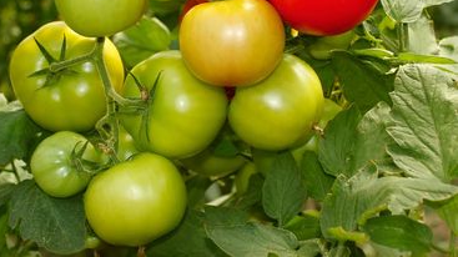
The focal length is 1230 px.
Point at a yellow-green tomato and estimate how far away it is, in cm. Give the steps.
Pixel: (65, 86)
Edge pixels: (20, 43), (102, 115)
Apparent span = √((102 − 20)² + (115 − 43)²) = 109 px
True span ≈ 7.0 cm
Depth = focal length × true span ÷ apparent span = 1230 × 7.0 ÷ 109 = 79.0 cm
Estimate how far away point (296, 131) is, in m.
0.748
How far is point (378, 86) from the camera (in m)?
0.775
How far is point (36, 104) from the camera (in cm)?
78.2
